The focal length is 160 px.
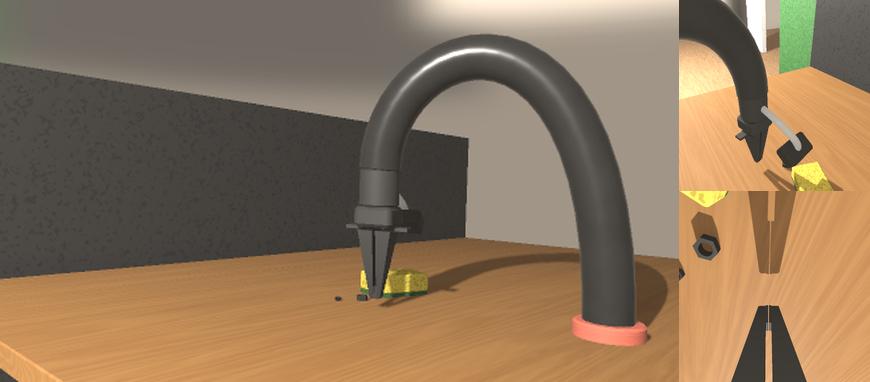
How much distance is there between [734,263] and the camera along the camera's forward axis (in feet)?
0.43

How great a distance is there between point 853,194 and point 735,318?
0.15 metres

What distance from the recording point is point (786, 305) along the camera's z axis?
0.533ft

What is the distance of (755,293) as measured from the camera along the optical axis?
0.15m

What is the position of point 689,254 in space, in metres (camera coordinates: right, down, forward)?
(-0.069, -0.026, 0.126)

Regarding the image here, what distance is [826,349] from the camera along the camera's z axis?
210 millimetres

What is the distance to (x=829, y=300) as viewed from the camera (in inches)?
6.30

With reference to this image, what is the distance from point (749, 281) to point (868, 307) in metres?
0.12

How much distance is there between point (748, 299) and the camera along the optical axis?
0.16m

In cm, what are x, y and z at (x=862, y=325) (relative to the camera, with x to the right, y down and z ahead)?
(9.9, 4.4, 18.4)

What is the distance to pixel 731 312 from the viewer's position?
0.546ft

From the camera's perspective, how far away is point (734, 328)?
0.598 feet

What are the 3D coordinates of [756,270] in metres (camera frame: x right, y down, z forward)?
(-0.016, -0.014, 0.137)

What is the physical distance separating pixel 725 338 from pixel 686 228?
0.436 feet

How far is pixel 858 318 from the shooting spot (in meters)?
0.18

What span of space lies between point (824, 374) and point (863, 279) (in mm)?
177

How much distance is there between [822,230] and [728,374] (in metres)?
0.24
